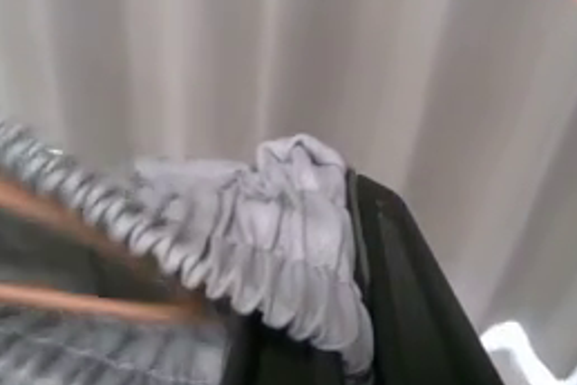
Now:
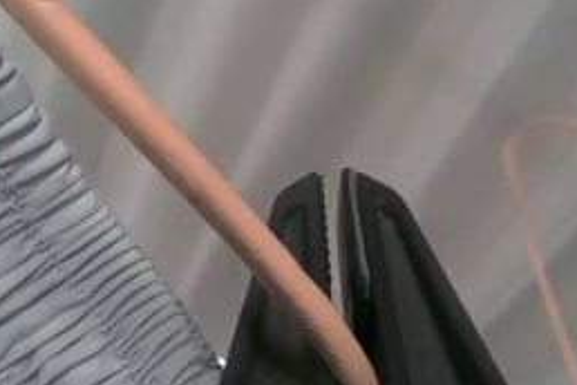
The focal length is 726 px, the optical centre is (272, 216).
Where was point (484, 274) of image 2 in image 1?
[549, 61]
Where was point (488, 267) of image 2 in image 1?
[551, 52]
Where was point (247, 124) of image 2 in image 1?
[248, 0]
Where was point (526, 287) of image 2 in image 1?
out of view
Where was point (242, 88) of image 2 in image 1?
out of view
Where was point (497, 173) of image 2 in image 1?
out of view
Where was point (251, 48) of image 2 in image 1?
out of view
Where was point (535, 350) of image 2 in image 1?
out of view
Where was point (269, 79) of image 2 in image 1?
out of view
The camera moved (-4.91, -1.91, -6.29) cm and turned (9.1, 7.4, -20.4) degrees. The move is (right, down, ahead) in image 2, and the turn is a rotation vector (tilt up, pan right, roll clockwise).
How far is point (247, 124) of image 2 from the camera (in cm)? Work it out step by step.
Match in image 1: (248, 0)
Lens distortion: small
Corrected for the turn = (248, 0) rotated by (-9.1, -7.4, 20.4) degrees = (213, 106)
Shift in x = 213 - 247 = -34 px
Pixels from centre = 213 - 272 = -59 px
Depth = (focal length * move right - pixels from centre * move ahead) / shift = (726 * (-4.91) - (-59) * (-6.29)) / (-34) = (-3564.66 - 371.11) / (-34) = -3935.77 / (-34) = 115.8 cm
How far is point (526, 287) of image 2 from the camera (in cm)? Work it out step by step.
Match in image 1: out of view, so can't triangulate
Estimated depth: about 102.6 cm
